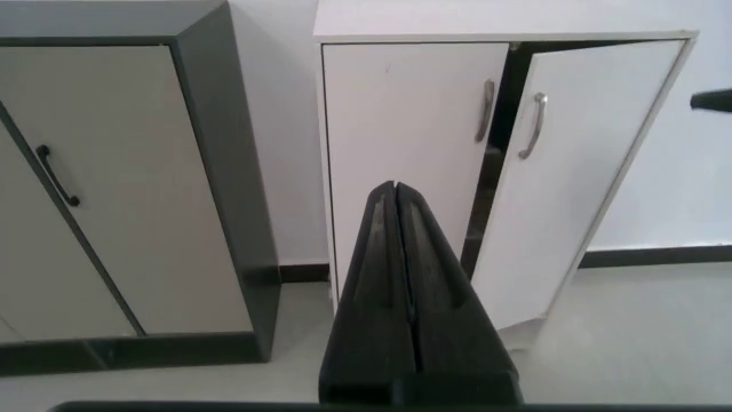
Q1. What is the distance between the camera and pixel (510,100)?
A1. Approximately 57.9 cm

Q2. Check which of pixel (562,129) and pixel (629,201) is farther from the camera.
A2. Pixel (629,201)

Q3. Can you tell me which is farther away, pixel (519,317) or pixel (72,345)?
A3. Pixel (519,317)

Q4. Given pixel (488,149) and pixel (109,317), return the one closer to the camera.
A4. Pixel (488,149)

